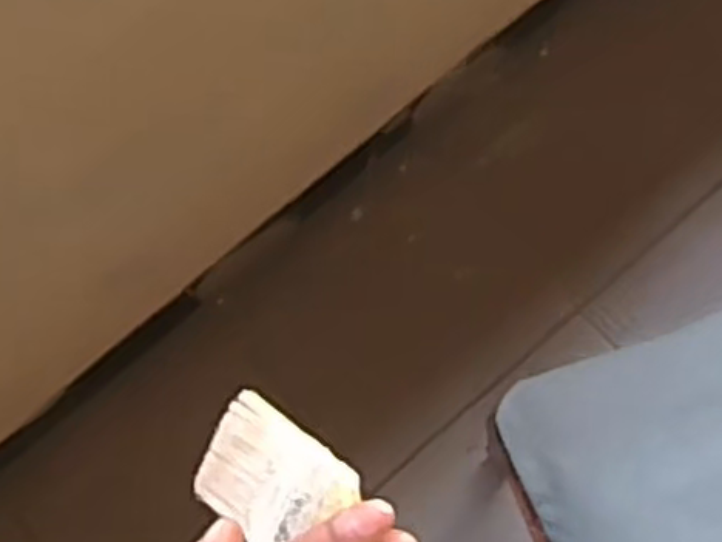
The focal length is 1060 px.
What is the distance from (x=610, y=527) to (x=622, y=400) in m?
0.130

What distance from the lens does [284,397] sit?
1533 mm

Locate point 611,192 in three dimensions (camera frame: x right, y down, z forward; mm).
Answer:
(362, -112, 1527)

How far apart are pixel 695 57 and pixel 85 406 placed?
1013 millimetres

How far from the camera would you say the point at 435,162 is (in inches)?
62.54

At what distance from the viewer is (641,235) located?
1515 millimetres

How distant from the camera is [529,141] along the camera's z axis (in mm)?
1566

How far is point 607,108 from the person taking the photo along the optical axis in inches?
61.24

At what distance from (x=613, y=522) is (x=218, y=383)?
0.728m

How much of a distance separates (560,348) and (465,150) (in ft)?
1.066

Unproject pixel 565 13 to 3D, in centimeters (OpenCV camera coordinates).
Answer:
(30.2, -37.5, 158.5)

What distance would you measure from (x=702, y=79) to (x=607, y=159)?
0.189 meters

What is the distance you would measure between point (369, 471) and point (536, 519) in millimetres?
509

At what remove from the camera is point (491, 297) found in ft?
5.003

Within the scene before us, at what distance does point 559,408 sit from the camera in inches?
40.35

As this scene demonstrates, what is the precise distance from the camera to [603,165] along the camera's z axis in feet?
5.037

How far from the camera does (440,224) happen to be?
1560mm

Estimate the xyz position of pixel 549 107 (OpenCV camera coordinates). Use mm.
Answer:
(278, -237, 1569)
